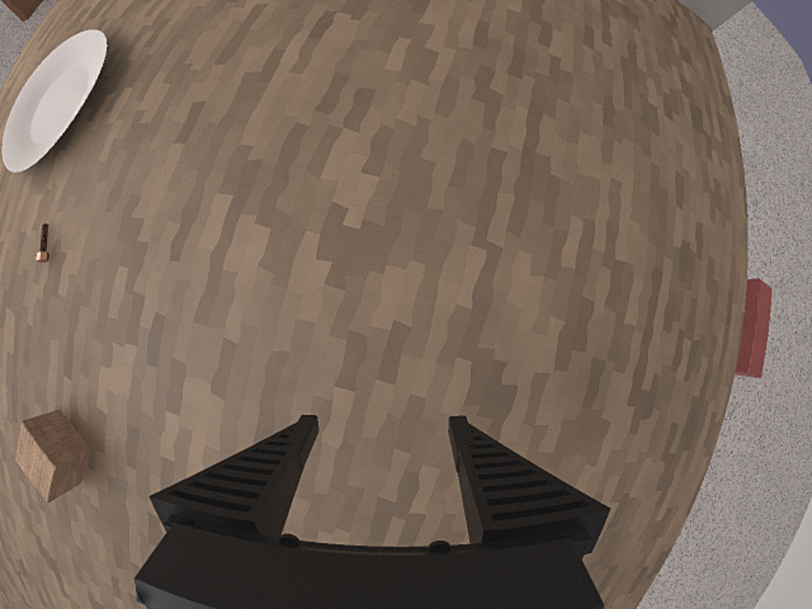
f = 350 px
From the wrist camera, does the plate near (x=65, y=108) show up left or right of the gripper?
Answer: left
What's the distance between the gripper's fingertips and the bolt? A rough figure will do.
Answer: about 343 millimeters
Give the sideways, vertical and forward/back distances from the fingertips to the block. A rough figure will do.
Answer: left by 276 millimeters; down by 74 millimeters; forward by 8 millimeters
